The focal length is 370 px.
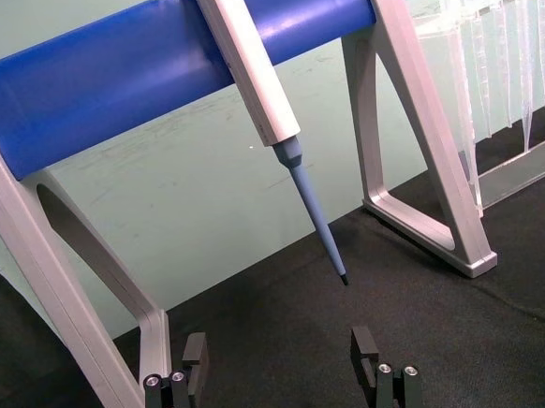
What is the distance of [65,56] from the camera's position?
220 millimetres

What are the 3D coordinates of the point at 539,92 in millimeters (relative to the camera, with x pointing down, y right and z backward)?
(-144, 344, -475)

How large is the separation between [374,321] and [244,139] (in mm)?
443

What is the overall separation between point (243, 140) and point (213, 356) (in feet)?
1.38

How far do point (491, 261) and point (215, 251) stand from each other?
502mm

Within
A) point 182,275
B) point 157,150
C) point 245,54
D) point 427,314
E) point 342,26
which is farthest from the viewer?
point 182,275

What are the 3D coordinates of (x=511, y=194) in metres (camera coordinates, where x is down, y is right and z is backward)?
(-0.010, 0.234, -0.363)

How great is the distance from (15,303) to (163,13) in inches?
21.11

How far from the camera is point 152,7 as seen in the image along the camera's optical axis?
0.23m

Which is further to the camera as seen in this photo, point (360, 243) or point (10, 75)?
point (360, 243)

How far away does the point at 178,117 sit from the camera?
24.12 inches

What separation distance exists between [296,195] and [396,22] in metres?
0.49

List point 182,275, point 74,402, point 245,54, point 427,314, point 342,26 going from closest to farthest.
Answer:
point 245,54 < point 342,26 < point 427,314 < point 74,402 < point 182,275

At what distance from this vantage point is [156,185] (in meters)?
0.63

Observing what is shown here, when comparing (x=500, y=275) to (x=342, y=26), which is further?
(x=500, y=275)

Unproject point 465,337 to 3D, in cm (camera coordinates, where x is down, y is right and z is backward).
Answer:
(9.0, 13.1, -25.2)

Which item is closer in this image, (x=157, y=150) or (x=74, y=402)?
(x=74, y=402)

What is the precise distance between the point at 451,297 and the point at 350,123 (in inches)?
19.47

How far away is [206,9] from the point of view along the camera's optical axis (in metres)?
0.21

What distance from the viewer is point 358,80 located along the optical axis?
0.32 meters

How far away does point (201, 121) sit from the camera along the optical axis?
62.7cm

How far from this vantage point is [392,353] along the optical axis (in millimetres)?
261

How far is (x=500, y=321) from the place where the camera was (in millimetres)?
253
